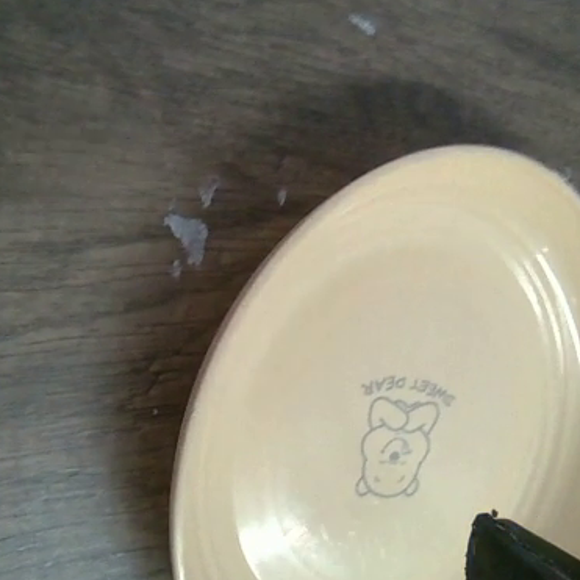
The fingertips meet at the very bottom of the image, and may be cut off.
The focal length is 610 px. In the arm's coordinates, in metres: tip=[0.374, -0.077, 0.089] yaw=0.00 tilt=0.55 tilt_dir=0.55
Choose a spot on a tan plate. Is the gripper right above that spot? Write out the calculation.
Tan plate: at (421, 369)
Where the gripper would land: (83, 423)
Error right in the picture ≈ 0.118 m
Error up in the picture ≈ 0.003 m
Picture right, in the arm's axes = (cos(yaw), sin(yaw)) = (cos(0.00), sin(0.00)) = (1.000, 0.000)
Picture up, in the arm's axes = (-sin(yaw), cos(yaw)) = (0.000, 1.000)
Move = error right * picture right + error up * picture up = 0.118 * (1.000, 0.000) + 0.003 * (0.000, 1.000) = (0.118, 0.003) m
Target = tip + move = (0.374, -0.077) + (0.118, 0.003) = (0.492, -0.074) m
Length of the move = sqrt(0.118^2 + 0.003^2) = 0.118 m
Lined up (within 0.02 m)? 0.118 >= 0.02, so no
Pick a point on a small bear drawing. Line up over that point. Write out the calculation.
Small bear drawing: at (396, 440)
Where the gripper would land: (83, 423)
Error right in the picture ≈ 0.109 m
Error up in the picture ≈ -0.022 m
Picture right, in the arm's axes = (cos(yaw), sin(yaw)) = (cos(0.00), sin(0.00)) = (1.000, 0.000)
Picture up, in the arm's axes = (-sin(yaw), cos(yaw)) = (0.000, 1.000)
Move = error right * picture right + error up * picture up = 0.109 * (1.000, 0.000) + (-0.022) * (0.000, 1.000) = (0.109, -0.022) m
Target = tip + move = (0.374, -0.077) + (0.109, -0.022) = (0.483, -0.099) m
Length of the move = sqrt(0.109^2 + (-0.022)^2) = 0.111 m
Lined up to begin with (within 0.02 m)? 0.111 >= 0.02, so no
